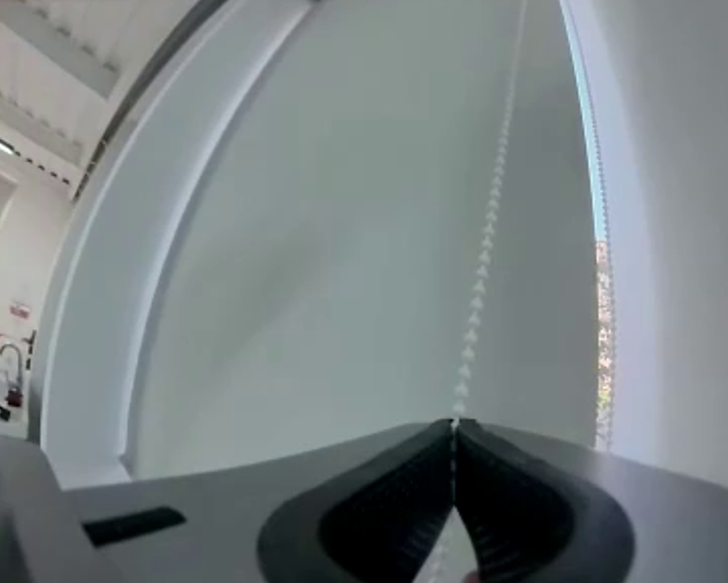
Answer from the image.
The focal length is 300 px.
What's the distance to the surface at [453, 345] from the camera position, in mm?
217 millimeters
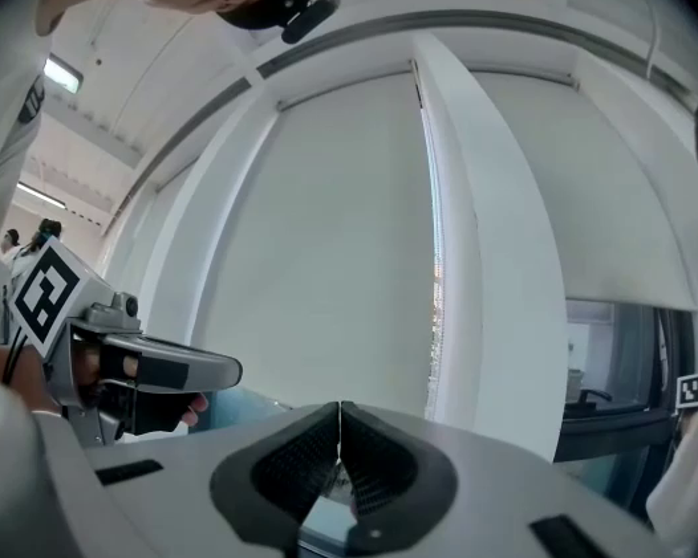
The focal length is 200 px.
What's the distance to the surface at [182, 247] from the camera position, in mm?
625 millimeters
